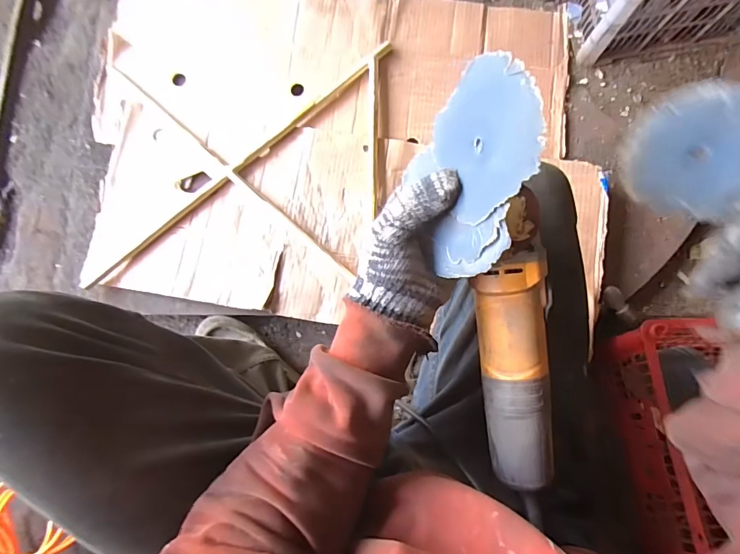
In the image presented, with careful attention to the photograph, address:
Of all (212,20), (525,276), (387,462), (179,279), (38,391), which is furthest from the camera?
(212,20)

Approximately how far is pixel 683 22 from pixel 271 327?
852 millimetres

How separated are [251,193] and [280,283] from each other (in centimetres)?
16.4

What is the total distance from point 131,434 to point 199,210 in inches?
17.98

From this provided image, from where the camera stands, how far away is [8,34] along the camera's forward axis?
0.746 m

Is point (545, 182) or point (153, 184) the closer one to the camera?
point (545, 182)

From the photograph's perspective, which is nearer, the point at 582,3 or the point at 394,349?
the point at 394,349

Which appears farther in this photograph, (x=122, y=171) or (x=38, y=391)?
(x=122, y=171)

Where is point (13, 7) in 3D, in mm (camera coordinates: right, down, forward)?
(-687, -521, 768)

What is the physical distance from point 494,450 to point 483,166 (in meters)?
0.257

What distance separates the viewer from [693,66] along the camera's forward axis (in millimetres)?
698

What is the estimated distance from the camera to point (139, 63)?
2.327ft

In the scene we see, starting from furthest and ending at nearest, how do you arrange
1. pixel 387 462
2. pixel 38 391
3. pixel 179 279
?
pixel 179 279, pixel 387 462, pixel 38 391

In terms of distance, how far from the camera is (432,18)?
2.329 feet

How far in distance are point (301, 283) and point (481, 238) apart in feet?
1.426

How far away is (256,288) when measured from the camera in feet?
2.135

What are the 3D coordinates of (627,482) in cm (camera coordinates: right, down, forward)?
(36.3, 29.0, 56.1)

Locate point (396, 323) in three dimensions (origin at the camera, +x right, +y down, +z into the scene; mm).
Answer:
(20, 36, 308)

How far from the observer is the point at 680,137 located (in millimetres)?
297

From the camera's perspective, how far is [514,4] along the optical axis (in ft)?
2.419

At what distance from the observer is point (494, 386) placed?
0.356 m

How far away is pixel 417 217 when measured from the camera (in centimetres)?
29.0

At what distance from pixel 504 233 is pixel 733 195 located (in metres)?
0.173
